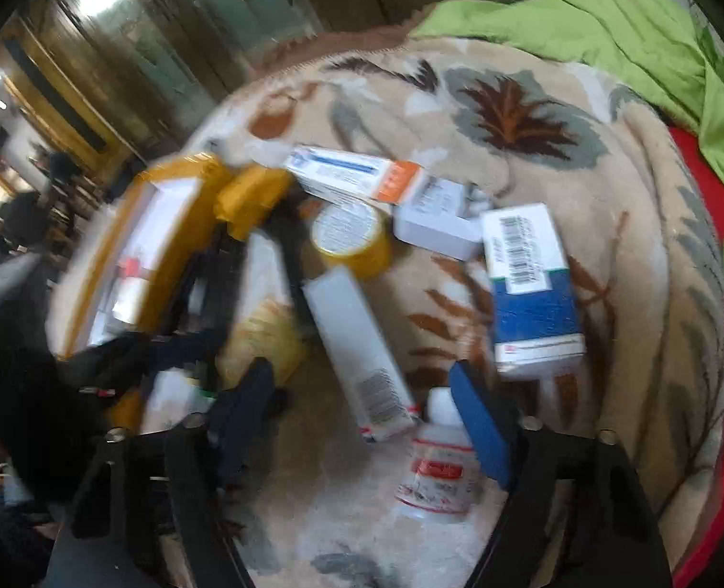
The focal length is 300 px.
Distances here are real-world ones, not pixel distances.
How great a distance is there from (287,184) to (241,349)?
129 millimetres

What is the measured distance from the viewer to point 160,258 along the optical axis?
0.21m

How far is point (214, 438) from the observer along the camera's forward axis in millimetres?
67

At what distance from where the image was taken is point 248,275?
0.22 m

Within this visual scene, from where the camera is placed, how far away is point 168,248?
0.706 feet

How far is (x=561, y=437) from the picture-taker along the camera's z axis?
0.06 meters

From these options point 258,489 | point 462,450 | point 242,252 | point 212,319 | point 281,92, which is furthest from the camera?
point 281,92

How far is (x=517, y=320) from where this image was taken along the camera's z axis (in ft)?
0.33

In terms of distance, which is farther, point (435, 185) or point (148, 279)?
point (148, 279)

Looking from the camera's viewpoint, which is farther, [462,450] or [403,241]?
[403,241]

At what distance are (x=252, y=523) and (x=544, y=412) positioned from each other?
0.18m

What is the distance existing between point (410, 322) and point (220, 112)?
0.52m

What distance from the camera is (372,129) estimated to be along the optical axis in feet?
0.73

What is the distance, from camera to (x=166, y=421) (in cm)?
19.2

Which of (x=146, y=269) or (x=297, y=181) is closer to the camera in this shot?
(x=297, y=181)

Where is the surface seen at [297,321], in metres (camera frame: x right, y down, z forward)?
(-0.038, 0.016, 0.170)

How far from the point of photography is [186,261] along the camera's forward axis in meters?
0.24

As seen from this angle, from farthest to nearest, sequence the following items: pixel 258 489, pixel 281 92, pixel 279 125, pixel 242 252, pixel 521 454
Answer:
pixel 281 92
pixel 279 125
pixel 242 252
pixel 258 489
pixel 521 454

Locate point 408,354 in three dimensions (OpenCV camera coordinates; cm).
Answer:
(2.5, 3.3, 15.7)

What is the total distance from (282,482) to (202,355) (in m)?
0.10

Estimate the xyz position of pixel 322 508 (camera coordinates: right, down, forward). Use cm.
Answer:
(-2.2, 12.2, 13.5)

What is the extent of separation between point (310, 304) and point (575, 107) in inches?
8.35

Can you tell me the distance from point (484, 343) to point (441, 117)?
0.652ft
